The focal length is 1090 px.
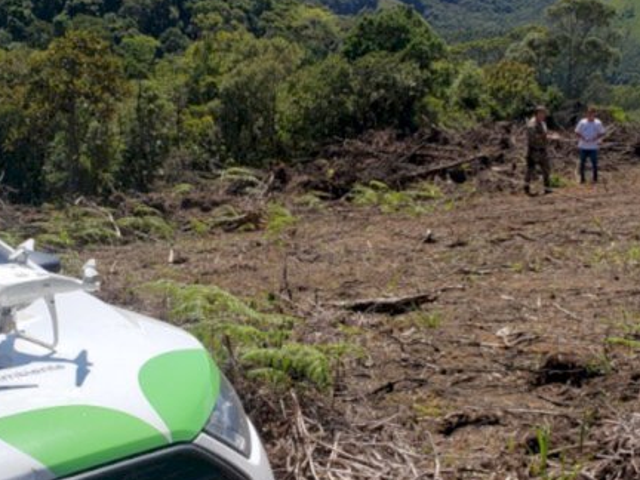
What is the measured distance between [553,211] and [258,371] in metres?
9.71

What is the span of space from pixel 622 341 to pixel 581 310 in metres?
1.36

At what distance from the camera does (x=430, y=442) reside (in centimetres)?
519

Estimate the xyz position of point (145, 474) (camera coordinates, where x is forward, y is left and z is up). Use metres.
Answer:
(2.57, 0.41, -0.56)

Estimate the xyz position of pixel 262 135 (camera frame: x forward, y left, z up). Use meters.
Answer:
(27.19, 1.42, 2.59)

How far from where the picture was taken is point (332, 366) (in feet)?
19.0

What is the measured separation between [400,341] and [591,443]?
2185 mm

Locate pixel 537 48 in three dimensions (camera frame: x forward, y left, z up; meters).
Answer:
(54.20, -10.64, 9.41)

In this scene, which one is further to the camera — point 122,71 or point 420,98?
point 122,71

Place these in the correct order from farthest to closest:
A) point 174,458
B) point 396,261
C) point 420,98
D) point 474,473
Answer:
point 420,98, point 396,261, point 474,473, point 174,458

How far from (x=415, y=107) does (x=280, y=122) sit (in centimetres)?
358

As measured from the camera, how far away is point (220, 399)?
300 cm

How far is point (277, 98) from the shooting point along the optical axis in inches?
1074

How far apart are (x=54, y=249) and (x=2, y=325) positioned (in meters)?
9.65

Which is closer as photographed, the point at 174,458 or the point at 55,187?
the point at 174,458

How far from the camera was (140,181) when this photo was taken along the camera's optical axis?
26.5 m

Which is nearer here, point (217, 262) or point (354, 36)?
point (217, 262)

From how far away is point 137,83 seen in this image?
103 ft

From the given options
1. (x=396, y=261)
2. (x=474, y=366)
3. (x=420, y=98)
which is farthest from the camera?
(x=420, y=98)

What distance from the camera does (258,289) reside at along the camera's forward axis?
9381mm

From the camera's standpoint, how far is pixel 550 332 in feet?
23.1

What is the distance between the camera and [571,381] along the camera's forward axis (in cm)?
596

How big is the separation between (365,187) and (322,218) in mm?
2570
